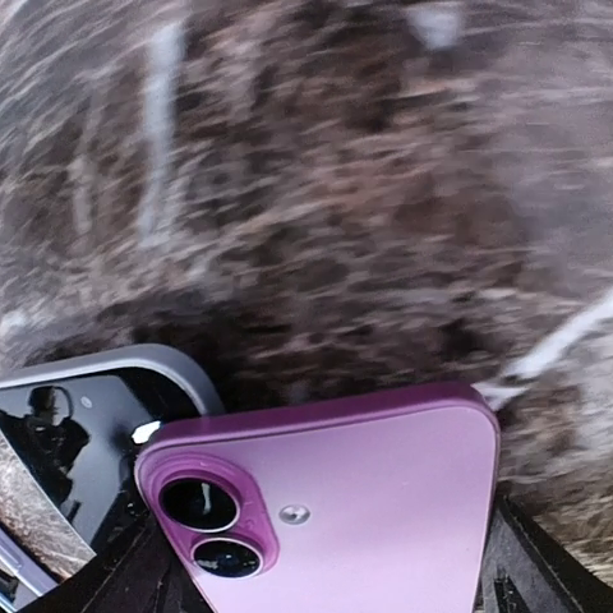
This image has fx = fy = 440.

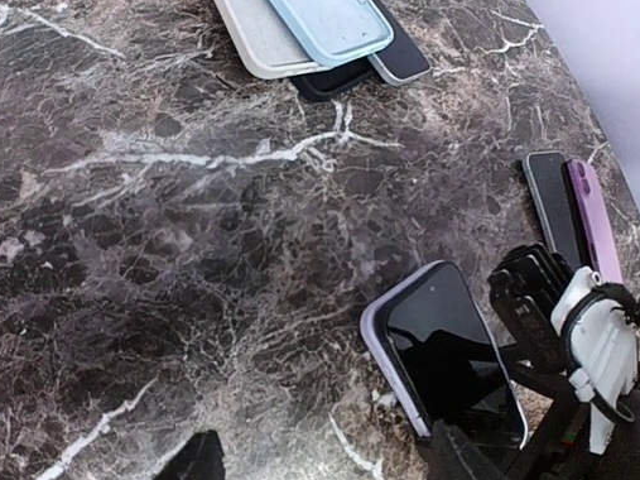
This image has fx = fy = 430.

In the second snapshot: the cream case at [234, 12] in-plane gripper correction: left: 55 millimetres / up: 106 millimetres
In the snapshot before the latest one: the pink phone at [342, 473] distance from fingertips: 31 millimetres
